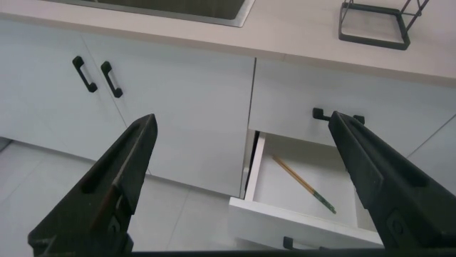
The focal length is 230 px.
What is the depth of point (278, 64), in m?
0.395
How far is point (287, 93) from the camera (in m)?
0.441
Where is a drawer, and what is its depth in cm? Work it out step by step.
Location: (406, 109)
Edges: (252, 95), (442, 124)
Size in pixels = √((442 − 252)² + (124 − 95)²) = 192 px
Physical size ≈ 34.4 cm
Distance = focal length × physical size ÷ size in pixels = 230 × 34.4 ÷ 192 = 41.2 cm
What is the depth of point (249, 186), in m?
0.566
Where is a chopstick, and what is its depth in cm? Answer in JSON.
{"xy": [293, 174], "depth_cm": 67.2}
